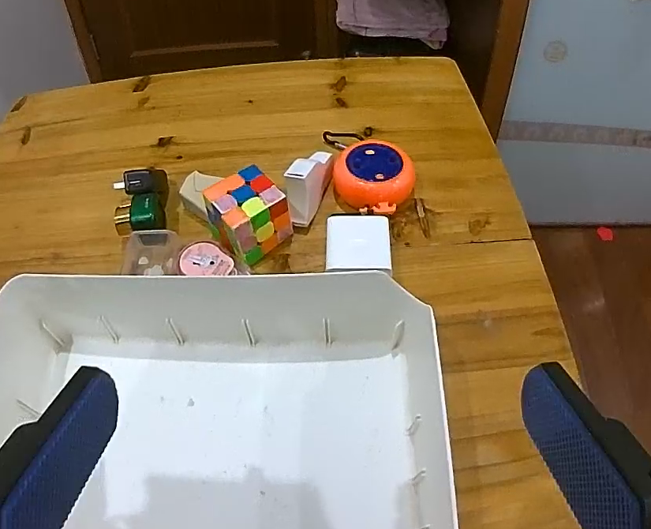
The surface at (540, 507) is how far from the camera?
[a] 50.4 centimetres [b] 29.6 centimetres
b
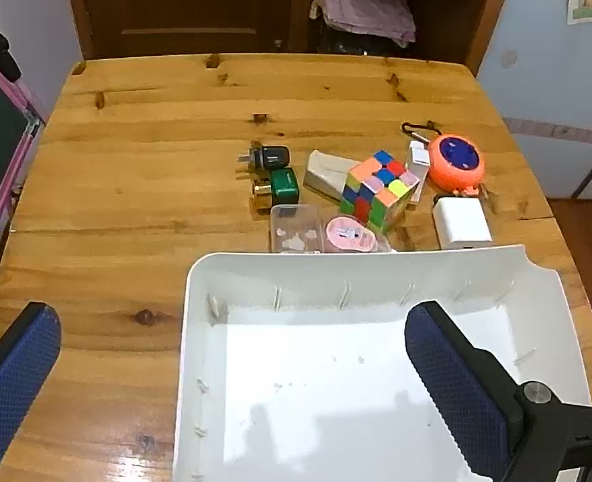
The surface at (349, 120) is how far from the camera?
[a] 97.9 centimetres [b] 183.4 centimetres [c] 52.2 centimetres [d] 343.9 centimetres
c
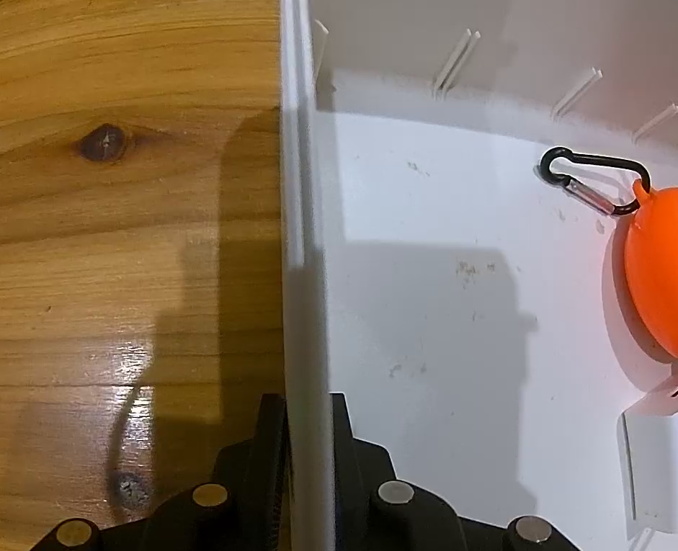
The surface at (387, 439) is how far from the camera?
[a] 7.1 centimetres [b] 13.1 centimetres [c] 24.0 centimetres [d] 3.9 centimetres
b
